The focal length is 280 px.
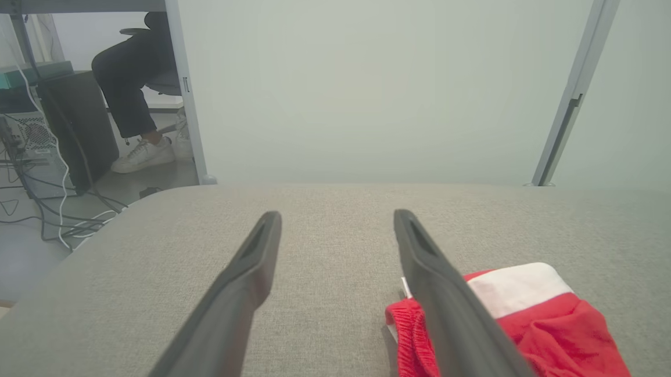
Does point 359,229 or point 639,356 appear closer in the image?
point 639,356

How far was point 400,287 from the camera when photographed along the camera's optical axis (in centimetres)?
27.7

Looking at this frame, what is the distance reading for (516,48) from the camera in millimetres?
703

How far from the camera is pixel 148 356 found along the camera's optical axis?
0.218m

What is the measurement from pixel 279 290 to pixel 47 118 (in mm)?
1365

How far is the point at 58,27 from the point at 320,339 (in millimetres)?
3748

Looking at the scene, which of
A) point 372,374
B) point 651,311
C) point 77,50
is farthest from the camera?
point 77,50

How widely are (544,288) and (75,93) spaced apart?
1.736m

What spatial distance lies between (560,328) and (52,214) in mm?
1584

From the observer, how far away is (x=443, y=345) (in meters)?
0.065

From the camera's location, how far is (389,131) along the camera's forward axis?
31.33 inches

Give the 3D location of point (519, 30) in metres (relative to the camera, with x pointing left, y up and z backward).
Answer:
(-0.453, 0.391, -0.686)

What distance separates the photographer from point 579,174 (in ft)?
2.827

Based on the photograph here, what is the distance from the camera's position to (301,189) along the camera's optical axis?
1.605ft

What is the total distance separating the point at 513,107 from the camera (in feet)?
2.515

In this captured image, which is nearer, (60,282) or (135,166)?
(60,282)

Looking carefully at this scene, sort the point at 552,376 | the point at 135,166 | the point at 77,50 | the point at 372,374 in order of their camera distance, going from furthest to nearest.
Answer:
the point at 77,50 → the point at 135,166 → the point at 372,374 → the point at 552,376

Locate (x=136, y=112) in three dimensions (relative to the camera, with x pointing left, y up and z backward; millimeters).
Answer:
(956, 365, -1383)

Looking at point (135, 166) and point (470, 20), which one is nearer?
point (470, 20)

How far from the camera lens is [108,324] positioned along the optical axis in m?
0.244

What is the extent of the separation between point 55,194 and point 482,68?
1651 mm

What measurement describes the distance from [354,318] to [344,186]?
0.927 ft

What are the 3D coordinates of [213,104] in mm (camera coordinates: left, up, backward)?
(320, 222, -764)
